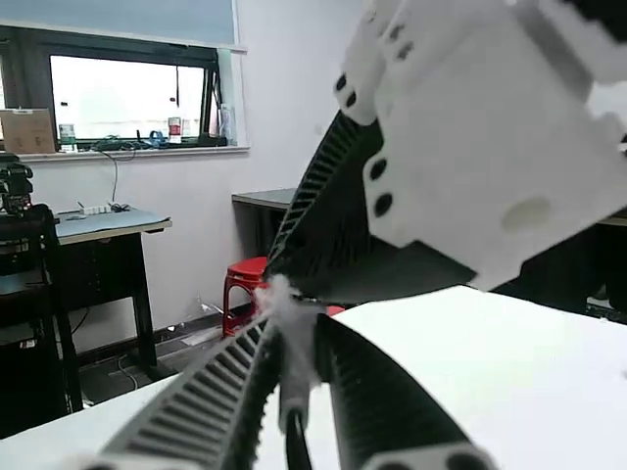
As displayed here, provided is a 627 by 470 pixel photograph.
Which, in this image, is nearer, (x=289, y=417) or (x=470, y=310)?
(x=289, y=417)

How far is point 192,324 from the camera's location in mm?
2194

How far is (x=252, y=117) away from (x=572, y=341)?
83.80 inches

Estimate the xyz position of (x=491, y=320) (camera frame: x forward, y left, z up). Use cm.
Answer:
(52.1, -21.9, -10.6)

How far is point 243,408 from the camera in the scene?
9.4 cm

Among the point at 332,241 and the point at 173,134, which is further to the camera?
the point at 173,134

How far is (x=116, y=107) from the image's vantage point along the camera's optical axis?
1.998 m

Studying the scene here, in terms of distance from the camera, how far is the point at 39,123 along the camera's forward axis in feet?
5.642

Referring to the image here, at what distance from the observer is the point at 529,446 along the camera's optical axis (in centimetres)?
32.7

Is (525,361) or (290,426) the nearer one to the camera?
(290,426)

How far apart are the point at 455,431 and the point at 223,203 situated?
231.8cm

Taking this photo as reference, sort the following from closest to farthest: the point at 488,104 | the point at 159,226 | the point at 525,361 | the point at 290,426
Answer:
the point at 488,104 → the point at 290,426 → the point at 525,361 → the point at 159,226

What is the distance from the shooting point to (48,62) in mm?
1797

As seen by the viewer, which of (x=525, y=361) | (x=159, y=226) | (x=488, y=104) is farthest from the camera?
(x=159, y=226)

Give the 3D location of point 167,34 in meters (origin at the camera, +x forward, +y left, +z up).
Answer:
(2.017, 0.614, 0.877)

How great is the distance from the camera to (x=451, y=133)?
0.086 metres

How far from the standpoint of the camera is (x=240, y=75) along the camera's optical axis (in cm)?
229.3

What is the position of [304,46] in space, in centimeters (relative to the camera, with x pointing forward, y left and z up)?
(254.7, -0.5, 104.2)

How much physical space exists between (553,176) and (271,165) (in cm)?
247.2

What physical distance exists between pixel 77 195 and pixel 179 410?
2.031 metres

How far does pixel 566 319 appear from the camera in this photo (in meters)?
0.519

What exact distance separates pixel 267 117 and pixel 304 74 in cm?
35.6

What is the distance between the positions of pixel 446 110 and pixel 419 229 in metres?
0.024
